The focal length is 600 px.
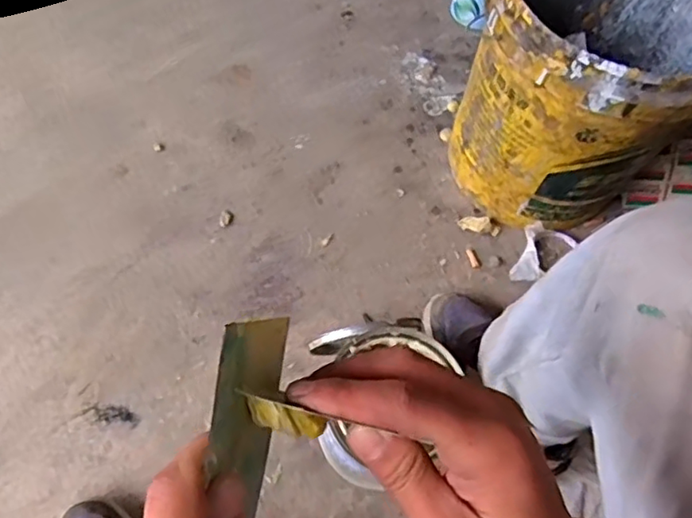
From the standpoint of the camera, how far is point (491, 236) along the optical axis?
913mm

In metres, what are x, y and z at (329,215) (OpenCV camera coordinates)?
(-0.025, -0.067, 0.924)

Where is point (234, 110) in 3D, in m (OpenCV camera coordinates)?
(-0.190, -0.253, 1.006)

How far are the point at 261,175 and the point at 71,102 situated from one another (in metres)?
0.362

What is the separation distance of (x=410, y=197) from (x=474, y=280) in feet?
0.533

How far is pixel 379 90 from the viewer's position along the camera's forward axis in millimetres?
1044

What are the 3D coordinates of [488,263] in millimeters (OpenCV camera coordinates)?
(210, 5, 897)

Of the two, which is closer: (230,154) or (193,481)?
(193,481)

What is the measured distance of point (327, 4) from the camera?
1132 mm

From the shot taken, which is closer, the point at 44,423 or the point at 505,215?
the point at 44,423

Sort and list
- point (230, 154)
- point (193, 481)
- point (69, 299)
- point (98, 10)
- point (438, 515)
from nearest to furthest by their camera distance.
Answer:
point (193, 481) < point (438, 515) < point (69, 299) < point (230, 154) < point (98, 10)

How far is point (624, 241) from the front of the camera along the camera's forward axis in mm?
393

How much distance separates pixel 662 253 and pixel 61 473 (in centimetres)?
70.9

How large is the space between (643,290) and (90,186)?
2.685 ft

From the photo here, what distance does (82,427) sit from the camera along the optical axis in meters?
0.768

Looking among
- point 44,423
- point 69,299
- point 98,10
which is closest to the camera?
point 44,423

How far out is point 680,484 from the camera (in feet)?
1.214

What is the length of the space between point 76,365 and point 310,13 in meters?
0.747

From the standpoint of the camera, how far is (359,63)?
107.3cm

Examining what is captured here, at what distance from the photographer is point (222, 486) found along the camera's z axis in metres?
0.224

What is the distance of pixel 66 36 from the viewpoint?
1.056 meters

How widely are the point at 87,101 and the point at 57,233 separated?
24.8 cm

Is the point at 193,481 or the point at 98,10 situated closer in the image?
the point at 193,481
